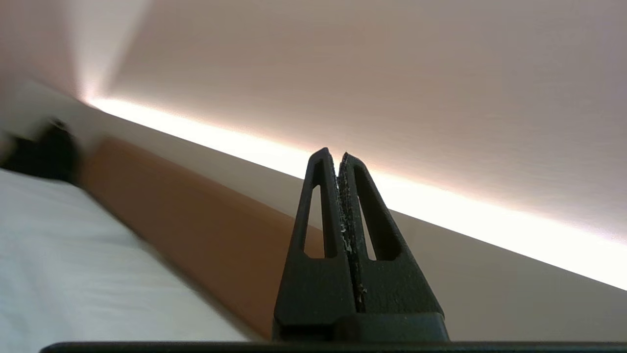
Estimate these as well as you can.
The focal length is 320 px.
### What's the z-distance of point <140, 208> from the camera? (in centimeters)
124.7

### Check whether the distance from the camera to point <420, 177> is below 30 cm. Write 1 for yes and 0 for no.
0

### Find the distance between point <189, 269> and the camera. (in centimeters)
98.0

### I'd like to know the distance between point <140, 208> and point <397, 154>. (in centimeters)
101.2

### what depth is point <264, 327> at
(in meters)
0.785

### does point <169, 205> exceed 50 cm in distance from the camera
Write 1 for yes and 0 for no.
1

